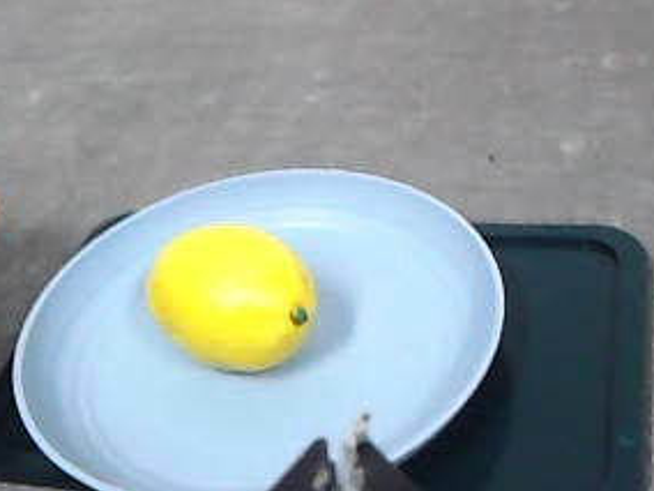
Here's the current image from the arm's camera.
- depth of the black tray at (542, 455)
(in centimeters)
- roughly 37.5 centimeters
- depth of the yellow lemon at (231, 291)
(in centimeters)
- roughly 38.9 centimeters
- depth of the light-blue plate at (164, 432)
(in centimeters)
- roughly 40.2 centimeters
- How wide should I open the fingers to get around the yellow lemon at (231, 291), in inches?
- roughly 2.5 inches
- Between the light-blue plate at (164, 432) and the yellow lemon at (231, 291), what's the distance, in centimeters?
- roughly 6.2 centimeters
